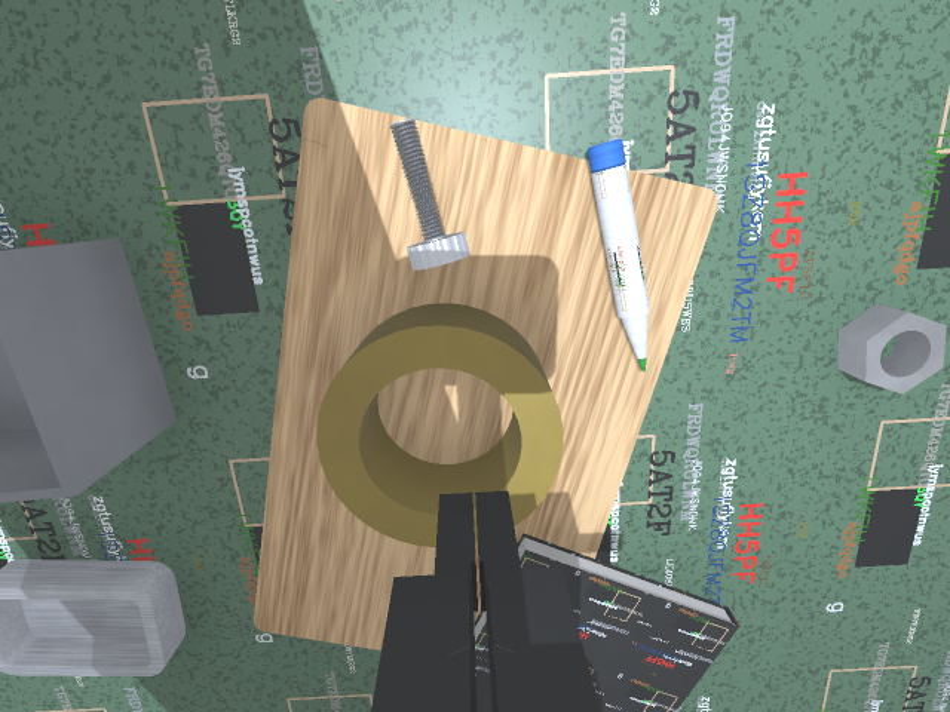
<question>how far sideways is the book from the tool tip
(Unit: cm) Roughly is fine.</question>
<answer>Right by 10cm.</answer>
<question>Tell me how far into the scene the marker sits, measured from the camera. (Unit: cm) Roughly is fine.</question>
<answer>23cm.</answer>
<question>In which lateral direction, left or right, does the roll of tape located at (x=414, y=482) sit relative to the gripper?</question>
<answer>Left.</answer>
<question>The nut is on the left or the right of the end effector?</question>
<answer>Right.</answer>
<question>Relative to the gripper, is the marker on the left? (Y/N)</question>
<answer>N.</answer>
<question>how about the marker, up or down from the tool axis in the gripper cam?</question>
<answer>Up.</answer>
